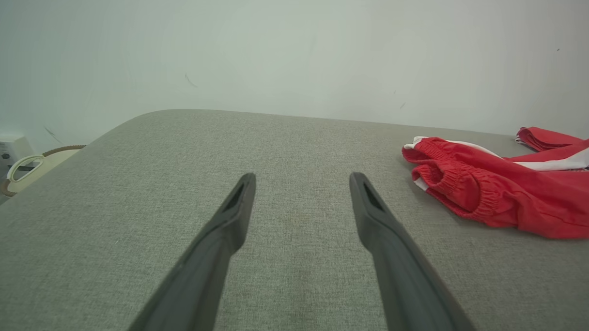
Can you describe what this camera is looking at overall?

The view shows a wide grey, fabric-like surface set against a pale, plain wall. Bunched-up red fabric with white trim lies on the right, and part of a whitish object is visible at the far left. Two dark gripper fingers reach in from the bottom.

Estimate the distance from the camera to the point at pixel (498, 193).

Roughly 21.8 cm.

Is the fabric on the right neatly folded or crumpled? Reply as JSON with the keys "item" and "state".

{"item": "fabric on the right", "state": "crumpled"}

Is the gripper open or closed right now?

The gripper is open.

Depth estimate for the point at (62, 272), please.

Roughly 17.3 cm.

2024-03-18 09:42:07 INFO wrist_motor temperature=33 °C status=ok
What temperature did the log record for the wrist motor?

33 °C

